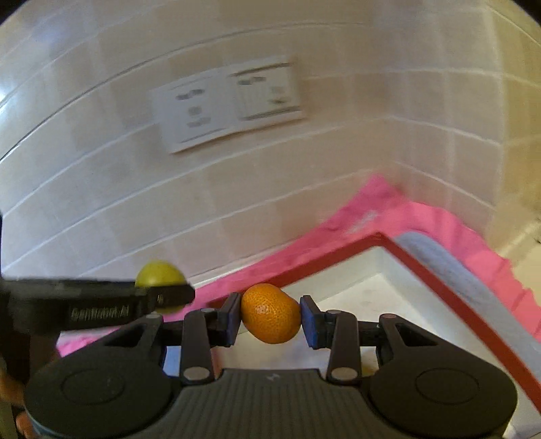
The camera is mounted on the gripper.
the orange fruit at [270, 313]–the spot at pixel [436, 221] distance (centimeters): 27.4
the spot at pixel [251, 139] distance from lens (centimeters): 29.7
